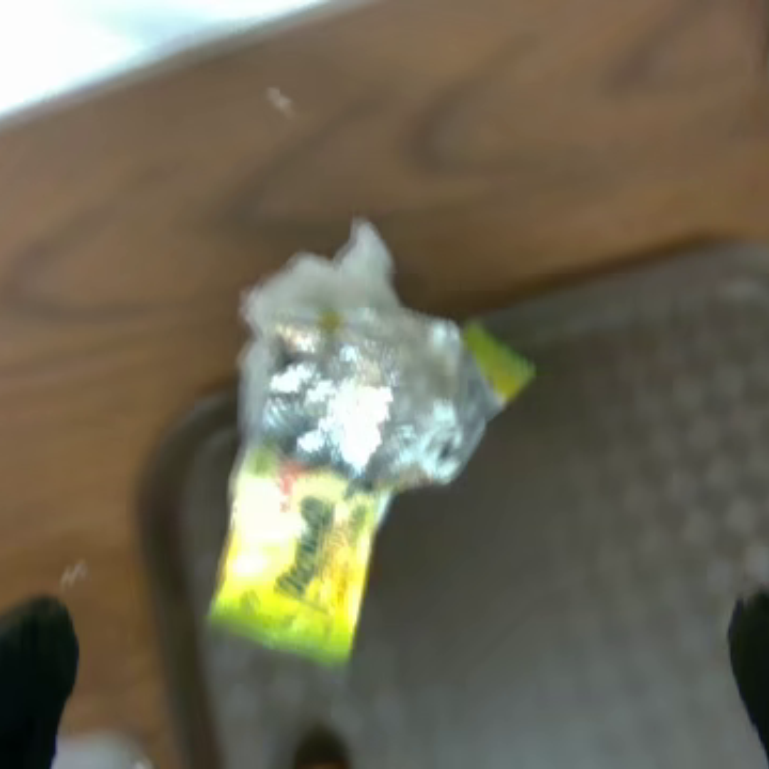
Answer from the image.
Give me the depth of the brown tray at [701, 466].
A. 166.8 cm
B. 50.1 cm
C. 91.5 cm
D. 27.5 cm
Answer: D
Is the brown tray to your left, gripper-wise?
A. No
B. Yes
Answer: A
